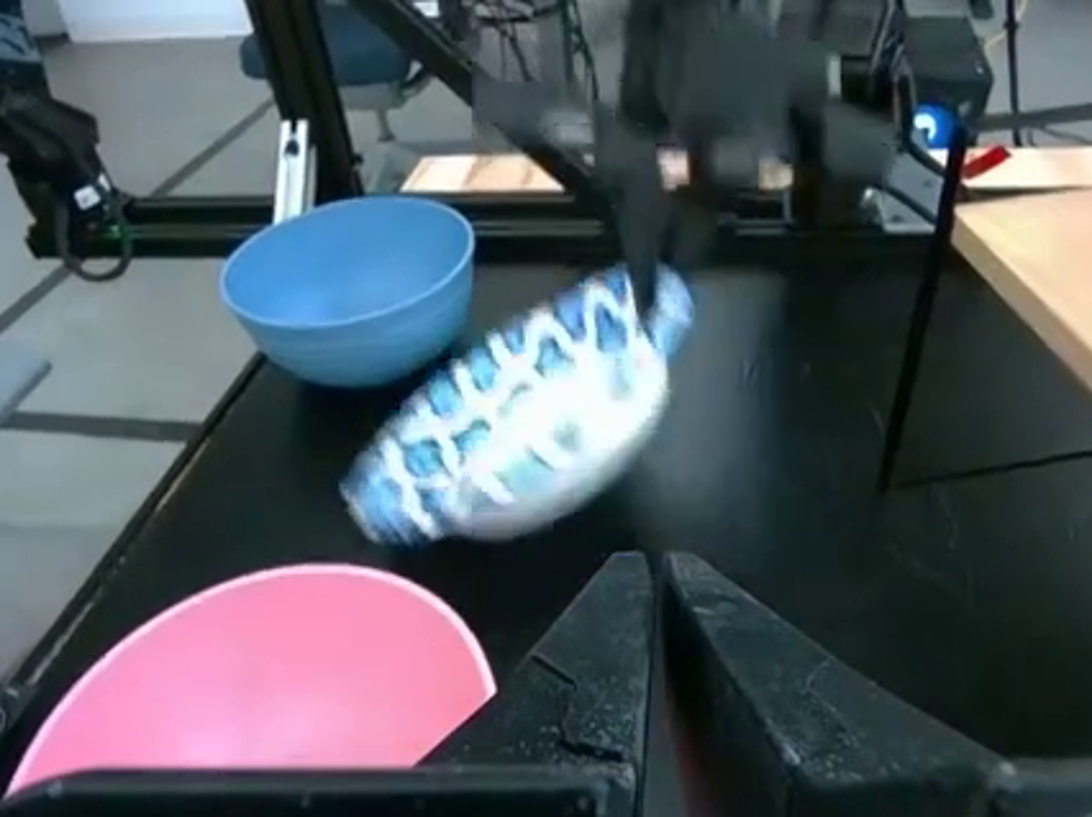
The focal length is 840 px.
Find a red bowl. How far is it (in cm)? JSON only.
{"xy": [306, 667], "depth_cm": 31.7}
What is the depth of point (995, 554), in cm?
38.1
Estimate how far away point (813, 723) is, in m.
0.07
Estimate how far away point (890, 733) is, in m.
0.06
